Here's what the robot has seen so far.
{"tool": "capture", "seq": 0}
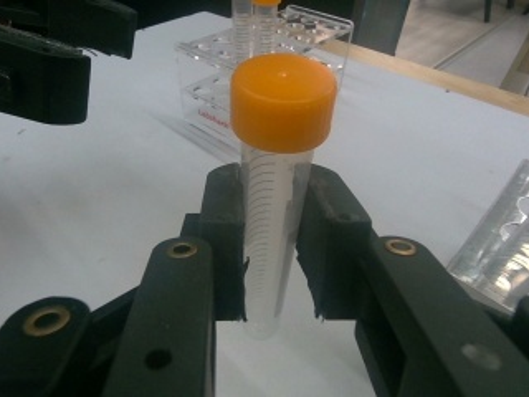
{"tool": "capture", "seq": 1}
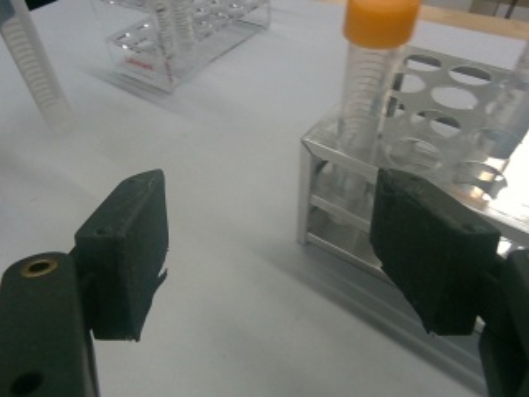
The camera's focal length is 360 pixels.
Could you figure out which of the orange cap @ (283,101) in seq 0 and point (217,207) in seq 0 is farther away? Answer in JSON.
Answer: {"value": "point (217,207) in seq 0"}
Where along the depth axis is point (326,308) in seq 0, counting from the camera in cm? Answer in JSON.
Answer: {"value_cm": 8.6}
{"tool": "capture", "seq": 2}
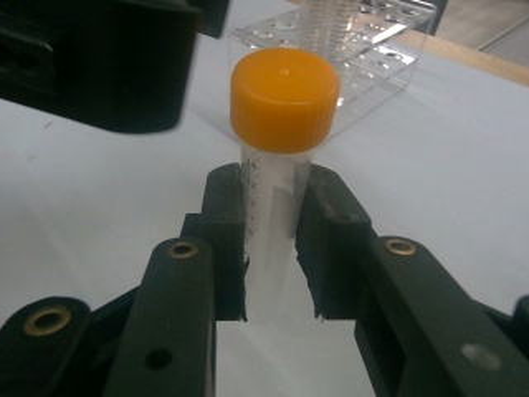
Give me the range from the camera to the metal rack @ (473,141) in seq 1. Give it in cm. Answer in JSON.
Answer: {"value_cm": 14.5}
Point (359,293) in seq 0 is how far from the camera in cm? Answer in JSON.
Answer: {"value_cm": 8.2}
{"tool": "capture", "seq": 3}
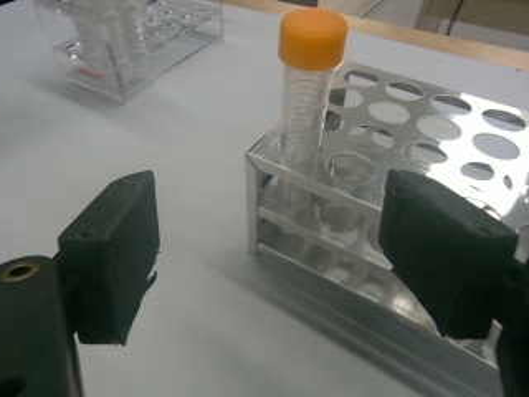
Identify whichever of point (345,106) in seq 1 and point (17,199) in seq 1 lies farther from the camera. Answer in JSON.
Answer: {"value": "point (17,199) in seq 1"}
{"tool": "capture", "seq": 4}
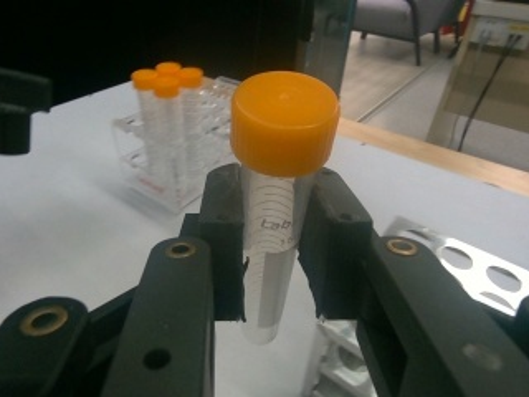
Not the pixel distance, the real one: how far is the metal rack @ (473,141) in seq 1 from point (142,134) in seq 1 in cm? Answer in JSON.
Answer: {"value_cm": 21.8}
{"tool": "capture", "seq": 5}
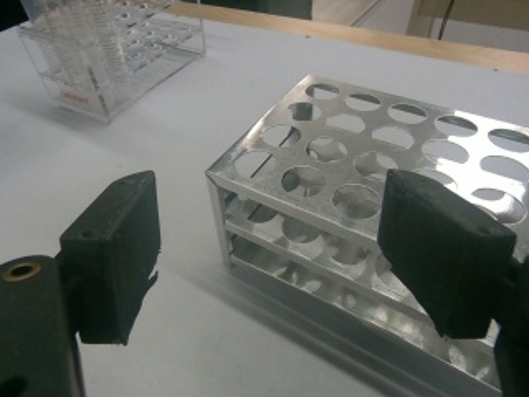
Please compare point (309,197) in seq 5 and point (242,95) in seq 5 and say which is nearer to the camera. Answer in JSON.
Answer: {"value": "point (309,197) in seq 5"}
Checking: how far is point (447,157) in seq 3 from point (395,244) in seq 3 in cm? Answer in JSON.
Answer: {"value_cm": 7.9}
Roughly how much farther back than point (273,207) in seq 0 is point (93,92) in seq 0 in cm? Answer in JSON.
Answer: {"value_cm": 29.2}
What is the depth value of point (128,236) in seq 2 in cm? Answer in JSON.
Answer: {"value_cm": 21.1}
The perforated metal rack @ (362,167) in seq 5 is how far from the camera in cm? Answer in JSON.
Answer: {"value_cm": 16.0}
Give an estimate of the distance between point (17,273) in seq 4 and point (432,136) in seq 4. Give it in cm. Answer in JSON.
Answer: {"value_cm": 161.4}
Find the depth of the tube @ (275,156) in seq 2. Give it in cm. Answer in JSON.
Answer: {"value_cm": 6.8}
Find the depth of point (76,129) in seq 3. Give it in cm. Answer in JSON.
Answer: {"value_cm": 27.7}
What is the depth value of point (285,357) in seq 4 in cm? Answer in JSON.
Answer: {"value_cm": 22.7}
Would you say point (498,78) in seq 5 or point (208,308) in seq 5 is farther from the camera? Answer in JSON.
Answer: {"value": "point (498,78) in seq 5"}
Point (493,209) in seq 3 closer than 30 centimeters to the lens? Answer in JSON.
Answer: {"value": true}
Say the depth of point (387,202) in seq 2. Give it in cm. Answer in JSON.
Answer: {"value_cm": 24.1}
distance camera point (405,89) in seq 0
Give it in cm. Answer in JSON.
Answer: {"value_cm": 40.7}
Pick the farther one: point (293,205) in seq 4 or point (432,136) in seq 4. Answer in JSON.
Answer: {"value": "point (432,136) in seq 4"}
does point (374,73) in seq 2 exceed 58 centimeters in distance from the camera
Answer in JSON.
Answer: {"value": false}
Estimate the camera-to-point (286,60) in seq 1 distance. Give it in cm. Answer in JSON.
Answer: {"value_cm": 34.2}
